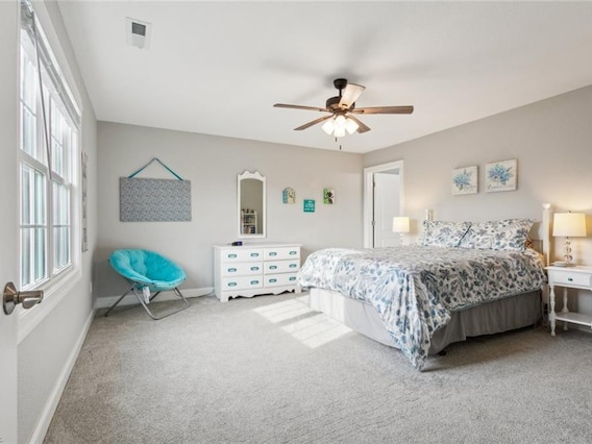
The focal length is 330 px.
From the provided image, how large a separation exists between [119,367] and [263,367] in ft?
3.60

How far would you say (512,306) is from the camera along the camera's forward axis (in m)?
3.29

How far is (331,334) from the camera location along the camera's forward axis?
3274 mm

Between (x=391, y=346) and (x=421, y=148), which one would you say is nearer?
(x=391, y=346)

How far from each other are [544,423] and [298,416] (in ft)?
4.46

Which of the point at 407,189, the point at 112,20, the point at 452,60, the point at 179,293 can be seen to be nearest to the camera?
the point at 112,20

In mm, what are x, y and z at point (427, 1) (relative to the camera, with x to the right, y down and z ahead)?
(824, -1376, 2081)

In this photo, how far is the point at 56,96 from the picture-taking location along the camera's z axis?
2.11 m

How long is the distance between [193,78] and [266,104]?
911 millimetres

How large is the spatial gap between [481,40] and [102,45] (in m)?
2.86

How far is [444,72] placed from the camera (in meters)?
3.00

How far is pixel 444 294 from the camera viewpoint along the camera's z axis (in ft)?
8.98

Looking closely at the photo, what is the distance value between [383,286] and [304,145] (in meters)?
3.55

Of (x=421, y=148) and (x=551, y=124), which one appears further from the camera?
(x=421, y=148)

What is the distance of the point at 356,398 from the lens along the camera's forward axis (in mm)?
2107

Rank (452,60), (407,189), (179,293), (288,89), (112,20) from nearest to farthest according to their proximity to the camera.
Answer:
(112,20), (452,60), (288,89), (179,293), (407,189)

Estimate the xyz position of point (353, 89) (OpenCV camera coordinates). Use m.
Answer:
(0.48, -1.10, 2.77)

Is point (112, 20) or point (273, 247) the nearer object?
point (112, 20)

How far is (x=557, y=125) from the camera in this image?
3581mm

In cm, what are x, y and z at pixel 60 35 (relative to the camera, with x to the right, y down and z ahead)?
(-152, -120, 218)

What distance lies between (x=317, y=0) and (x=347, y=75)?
1020 mm

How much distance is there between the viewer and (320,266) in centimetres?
375

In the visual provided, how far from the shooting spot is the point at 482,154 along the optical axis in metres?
4.34
